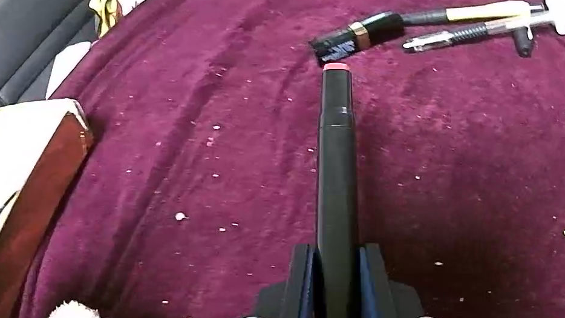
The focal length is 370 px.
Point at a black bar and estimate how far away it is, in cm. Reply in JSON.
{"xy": [334, 274], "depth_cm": 11.3}
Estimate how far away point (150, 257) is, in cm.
20.5
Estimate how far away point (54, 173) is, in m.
0.239
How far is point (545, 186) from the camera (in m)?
0.178
